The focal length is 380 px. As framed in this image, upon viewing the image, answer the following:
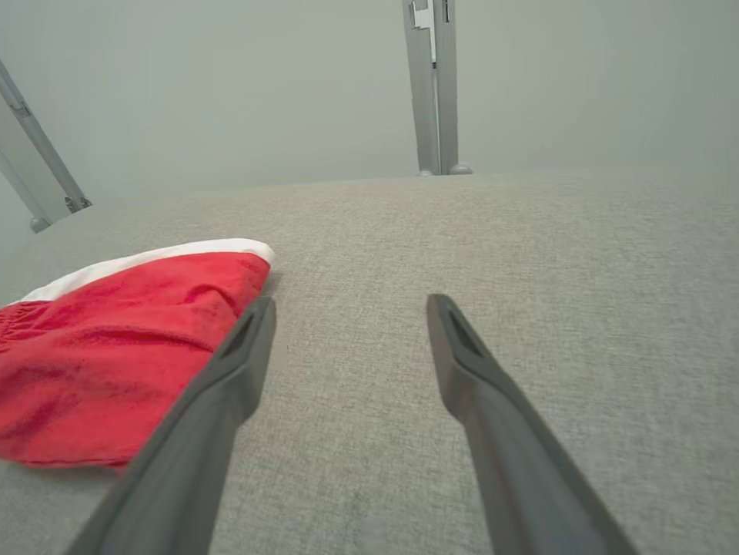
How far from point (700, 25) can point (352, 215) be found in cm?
54.6

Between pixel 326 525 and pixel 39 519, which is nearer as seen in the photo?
pixel 326 525

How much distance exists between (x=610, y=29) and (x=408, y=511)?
2.155ft

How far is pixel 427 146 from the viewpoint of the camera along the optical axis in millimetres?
703

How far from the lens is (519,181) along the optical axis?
0.362 metres

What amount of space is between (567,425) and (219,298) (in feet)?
0.606

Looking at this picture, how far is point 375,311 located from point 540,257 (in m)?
0.113

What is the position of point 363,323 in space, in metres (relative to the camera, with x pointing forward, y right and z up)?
(0.231, -0.003, -0.028)

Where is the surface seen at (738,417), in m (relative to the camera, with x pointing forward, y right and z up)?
(0.160, 0.149, -0.057)

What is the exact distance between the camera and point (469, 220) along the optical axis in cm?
30.7

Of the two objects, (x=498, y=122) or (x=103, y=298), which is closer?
(x=103, y=298)

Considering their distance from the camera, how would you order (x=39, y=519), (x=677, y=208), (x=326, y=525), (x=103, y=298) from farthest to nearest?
1. (x=677, y=208)
2. (x=103, y=298)
3. (x=39, y=519)
4. (x=326, y=525)

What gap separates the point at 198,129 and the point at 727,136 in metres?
0.926

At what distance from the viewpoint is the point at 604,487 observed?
0.149 meters

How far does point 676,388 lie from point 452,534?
11.6cm

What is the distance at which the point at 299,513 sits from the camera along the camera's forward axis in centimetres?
15.8

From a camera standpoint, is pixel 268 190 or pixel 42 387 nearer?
pixel 42 387

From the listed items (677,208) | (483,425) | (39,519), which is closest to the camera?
(483,425)

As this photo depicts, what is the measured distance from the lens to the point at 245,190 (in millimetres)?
463

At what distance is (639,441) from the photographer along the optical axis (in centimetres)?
15.9

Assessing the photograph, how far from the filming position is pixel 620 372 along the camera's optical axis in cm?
18.3

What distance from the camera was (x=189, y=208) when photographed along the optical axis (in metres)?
0.441

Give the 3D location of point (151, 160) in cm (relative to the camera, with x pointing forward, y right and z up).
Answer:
(88.7, -53.2, 28.6)
